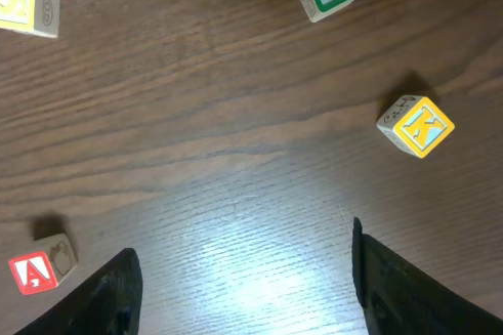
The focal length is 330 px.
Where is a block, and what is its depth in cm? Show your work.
Pixel: (415, 124)
Opposite edges: (394, 104), (436, 146)
Apparent size = √((436 - 394)² + (146 - 104)²) = 59 px
True size ≈ 3.9 cm
Depth = focal length · true size / apparent size = 330 · 3.9 / 59 = 21.8 cm
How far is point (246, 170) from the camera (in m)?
0.254
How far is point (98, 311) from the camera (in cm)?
7.0
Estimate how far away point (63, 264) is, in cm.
25.4
